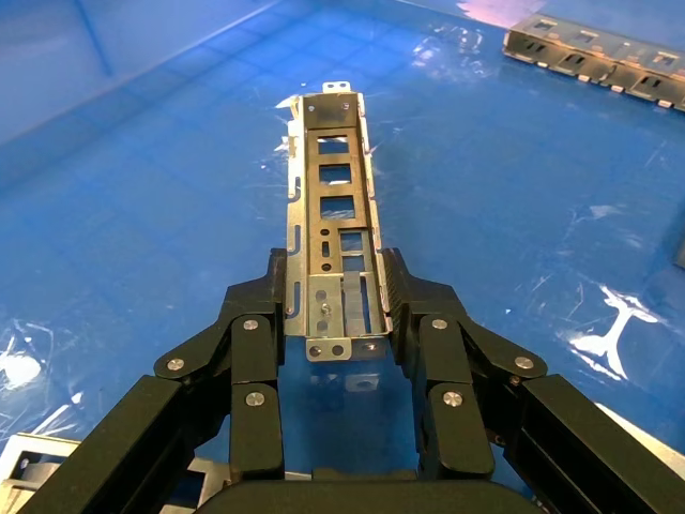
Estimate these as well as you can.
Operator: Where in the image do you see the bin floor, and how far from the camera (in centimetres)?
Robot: 69,213, 20 cm
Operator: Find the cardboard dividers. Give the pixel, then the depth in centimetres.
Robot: Cardboard dividers not visible.
